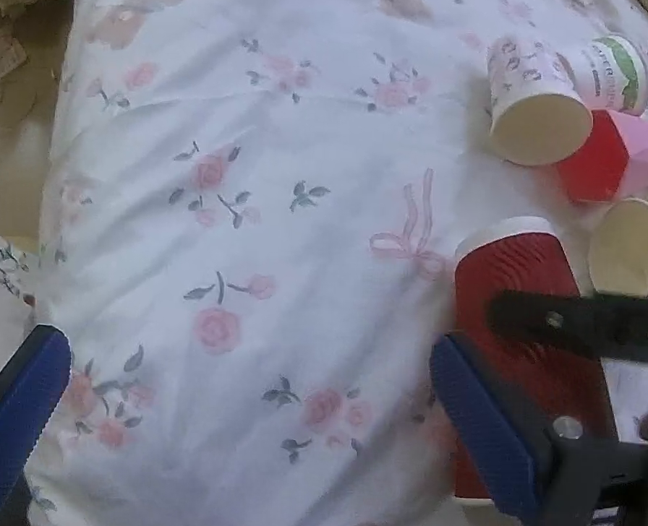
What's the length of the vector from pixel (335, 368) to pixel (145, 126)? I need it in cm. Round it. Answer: 15
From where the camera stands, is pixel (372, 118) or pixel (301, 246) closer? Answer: pixel (301, 246)
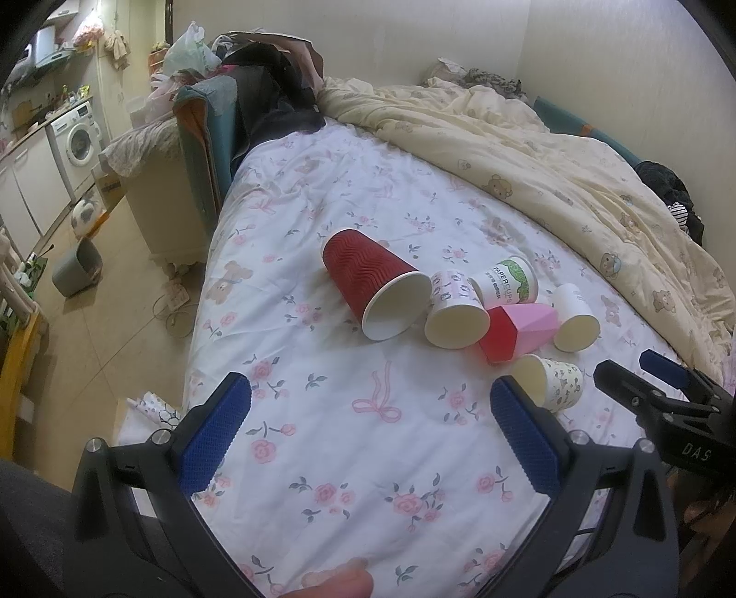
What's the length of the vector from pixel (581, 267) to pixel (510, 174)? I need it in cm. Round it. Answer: 24
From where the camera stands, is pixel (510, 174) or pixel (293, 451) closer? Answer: pixel (293, 451)
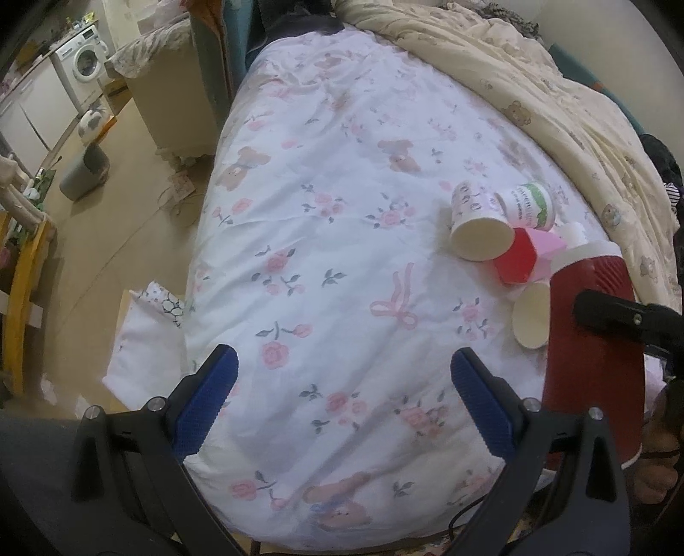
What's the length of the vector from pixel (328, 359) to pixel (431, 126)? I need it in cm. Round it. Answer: 37
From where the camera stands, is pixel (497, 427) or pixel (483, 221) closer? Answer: pixel (497, 427)
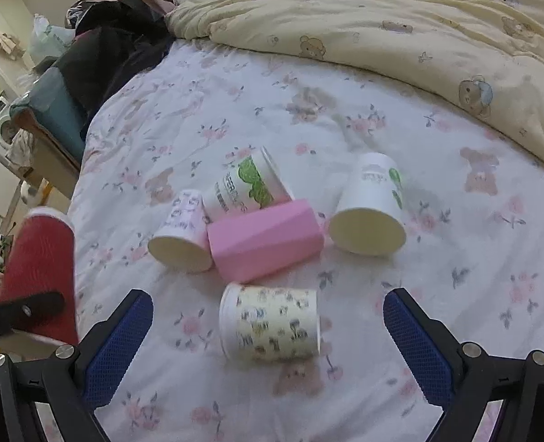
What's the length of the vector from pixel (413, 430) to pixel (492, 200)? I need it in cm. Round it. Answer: 23
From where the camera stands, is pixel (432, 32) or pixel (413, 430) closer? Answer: pixel (413, 430)
